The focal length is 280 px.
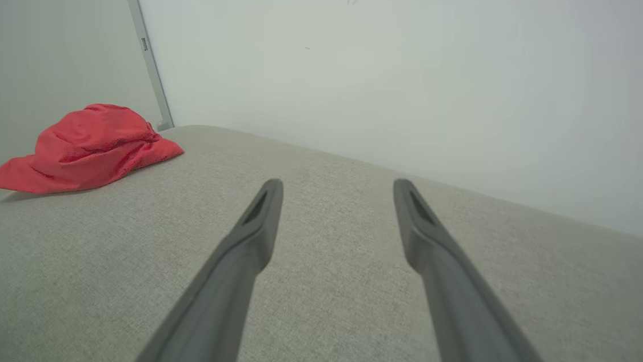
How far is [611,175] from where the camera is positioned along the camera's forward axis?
1.402 feet

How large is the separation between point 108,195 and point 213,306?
434 mm

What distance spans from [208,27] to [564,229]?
0.875m

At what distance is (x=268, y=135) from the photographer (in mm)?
805

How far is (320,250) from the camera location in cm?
30.0

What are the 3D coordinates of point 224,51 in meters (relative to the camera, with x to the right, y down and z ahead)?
(-0.261, -0.350, 0.754)

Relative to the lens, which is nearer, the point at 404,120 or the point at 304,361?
the point at 304,361

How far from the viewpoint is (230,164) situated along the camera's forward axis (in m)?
0.467

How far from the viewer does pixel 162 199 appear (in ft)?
1.262

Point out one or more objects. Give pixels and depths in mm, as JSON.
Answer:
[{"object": "garment", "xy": [85, 148], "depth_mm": 407}]

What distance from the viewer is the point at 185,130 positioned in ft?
2.049

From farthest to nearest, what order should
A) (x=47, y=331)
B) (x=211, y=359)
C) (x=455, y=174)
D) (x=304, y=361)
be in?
(x=455, y=174)
(x=47, y=331)
(x=304, y=361)
(x=211, y=359)

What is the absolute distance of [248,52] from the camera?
2.338 feet

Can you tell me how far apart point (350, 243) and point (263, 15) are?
58.6 cm

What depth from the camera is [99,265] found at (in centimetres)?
29.6

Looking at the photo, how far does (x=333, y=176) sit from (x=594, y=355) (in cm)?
33.8

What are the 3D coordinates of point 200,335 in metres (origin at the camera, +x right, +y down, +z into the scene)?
(-0.025, 0.032, 0.059)
